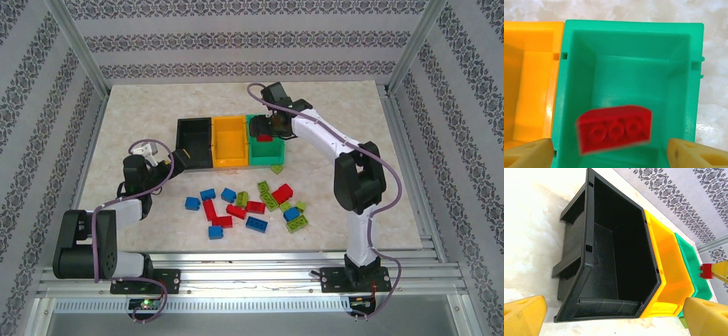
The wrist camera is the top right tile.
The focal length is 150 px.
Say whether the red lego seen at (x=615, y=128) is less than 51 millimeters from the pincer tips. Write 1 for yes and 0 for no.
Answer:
1
